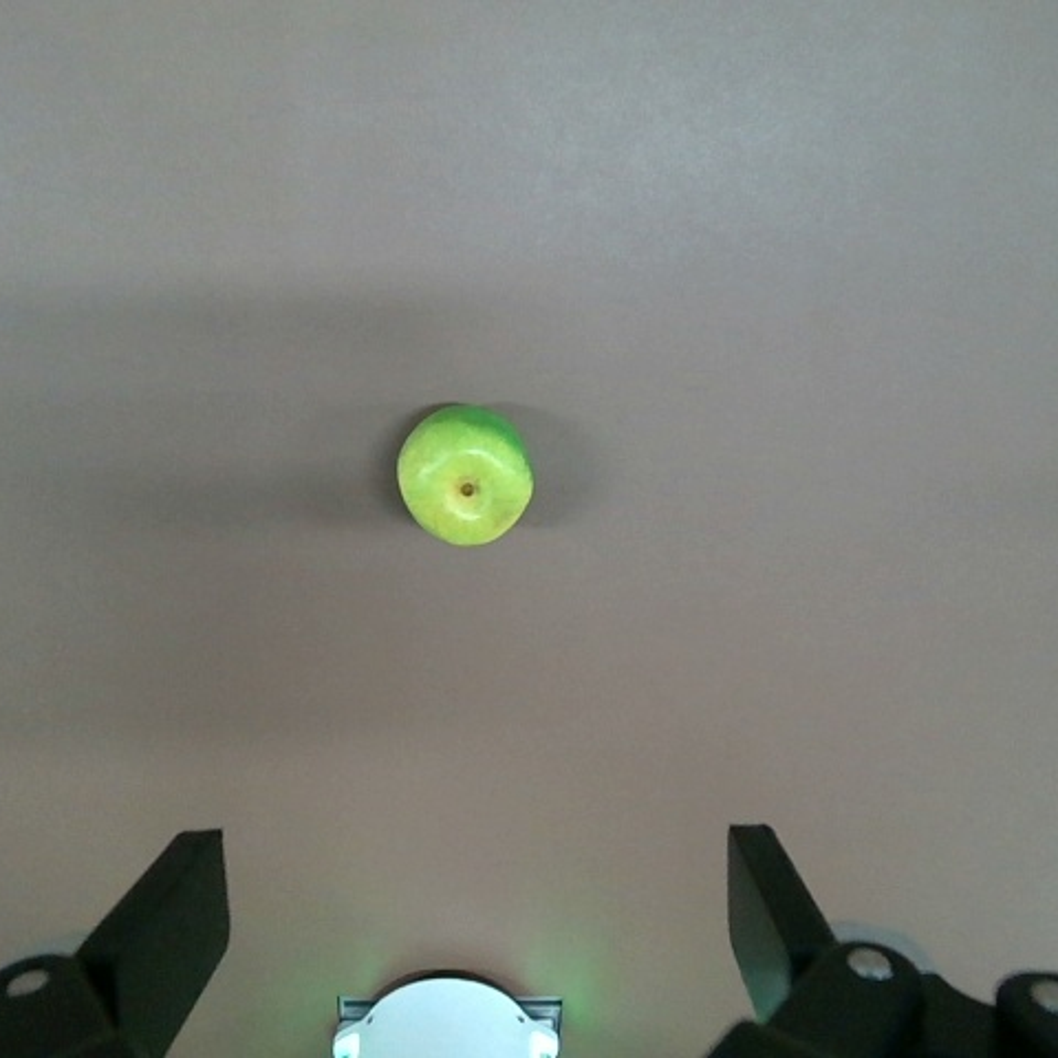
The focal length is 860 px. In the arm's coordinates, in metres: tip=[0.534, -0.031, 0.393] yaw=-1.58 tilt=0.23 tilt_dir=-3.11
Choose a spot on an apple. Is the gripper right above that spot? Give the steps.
Apple: at (466, 474)
Spot straight below the gripper: (502, 432)
Error right in the image ≈ -0.021 m
Error up in the image ≈ -0.020 m
Image right, in the arm's axes = (cos(yaw), sin(yaw)) = (cos(-1.58), sin(-1.58)) = (-0.009, -1.000)
Image up, in the arm's axes = (-sin(yaw), cos(yaw)) = (1.000, -0.009)
Move = error right × image right + error up × image up = -0.021 × (-0.009, -1.000) + (-0.020) × (1.000, -0.009) = (-0.020, 0.021) m
Goal = tip + move = (0.534, -0.031) + (-0.020, 0.021) = (0.514, -0.010) m
Length of the move = √((-0.020)² + 0.021²) = 0.029 m
Lined up (within 0.02 m)? 0.029 ≥ 0.02, so no
